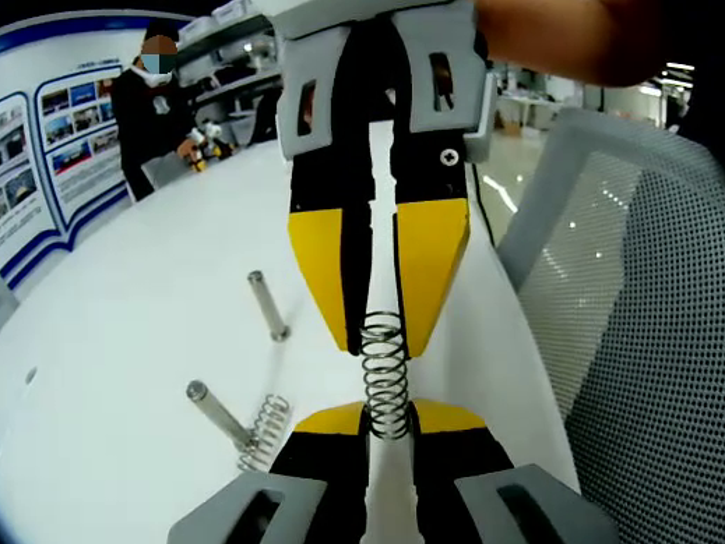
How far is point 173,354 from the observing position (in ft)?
0.723

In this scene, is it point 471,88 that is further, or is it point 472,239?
point 472,239

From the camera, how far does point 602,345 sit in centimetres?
15.5

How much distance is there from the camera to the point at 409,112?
0.266ft

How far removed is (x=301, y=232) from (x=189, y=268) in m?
0.339

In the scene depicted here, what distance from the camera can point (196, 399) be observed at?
11.4 cm

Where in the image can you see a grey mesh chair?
[680,342]

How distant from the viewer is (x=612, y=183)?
0.538ft

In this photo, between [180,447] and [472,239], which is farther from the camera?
[472,239]

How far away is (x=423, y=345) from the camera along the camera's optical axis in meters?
0.085

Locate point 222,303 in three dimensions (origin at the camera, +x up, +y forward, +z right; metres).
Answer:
(-0.032, 0.276, -0.142)

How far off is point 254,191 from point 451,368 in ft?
1.888

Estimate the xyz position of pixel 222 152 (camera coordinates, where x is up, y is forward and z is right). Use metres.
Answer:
(0.564, 1.226, -0.679)

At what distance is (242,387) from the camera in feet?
0.615

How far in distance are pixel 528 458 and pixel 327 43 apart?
0.218 m

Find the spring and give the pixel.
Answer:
[386,377]

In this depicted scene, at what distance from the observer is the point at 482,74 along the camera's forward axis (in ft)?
0.239

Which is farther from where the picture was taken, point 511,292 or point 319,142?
point 511,292

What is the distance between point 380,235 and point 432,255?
0.266 meters
